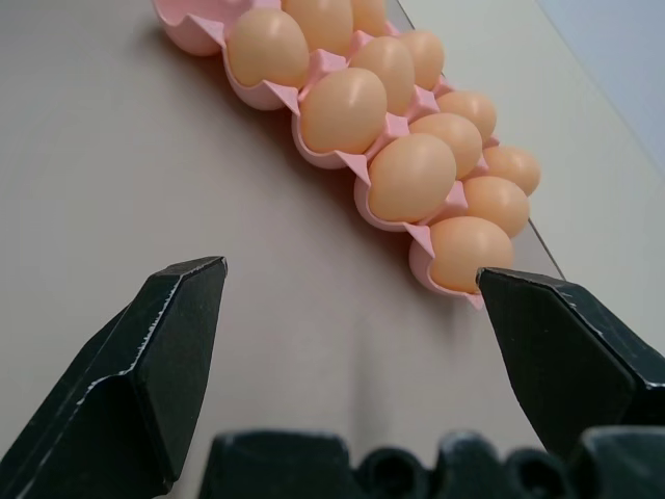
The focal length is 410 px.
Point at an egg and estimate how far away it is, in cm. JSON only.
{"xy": [468, 243], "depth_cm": 19.2}
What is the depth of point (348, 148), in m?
0.191
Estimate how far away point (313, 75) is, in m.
0.204
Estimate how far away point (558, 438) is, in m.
0.071
